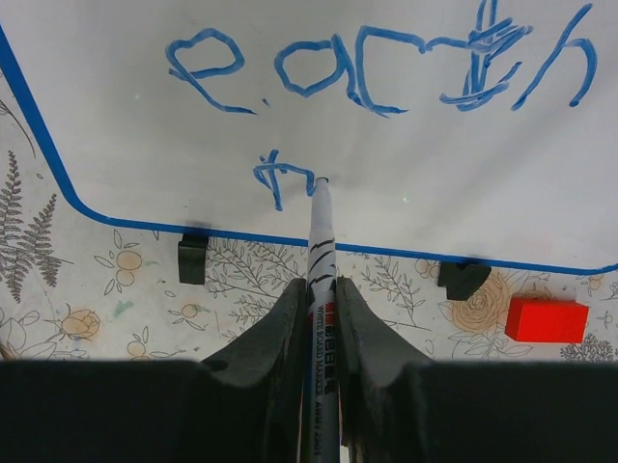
Question: I need the width of the red block seen at (x=543, y=320). [cm] Roughly is fine. Answer in a sentence.
Answer: The estimated width of the red block seen at (x=543, y=320) is 3 centimeters.

Question: What size is the red block seen at (x=543, y=320) along its longest edge in cm? Roughly is fine. Answer in a sentence.
Answer: Taking its longest dimension, the red block seen at (x=543, y=320) measures about 5 centimeters.

Question: Is the red block seen at (x=543, y=320) or the whiteboard seen at (x=505, y=122) the nearer one? Answer in a sentence.
Answer: Of the whiteboard seen at (x=505, y=122) and the red block seen at (x=543, y=320), the one nearer the lens is the whiteboard.

Question: Straight-line distance, the red block seen at (x=543, y=320) to the whiteboard seen at (x=505, y=122) in cm? Roughly is fine. Answer in a sentence.
Answer: In the real scene, the red block seen at (x=543, y=320) and the whiteboard seen at (x=505, y=122) are separated by 16 centimeters, point to point.

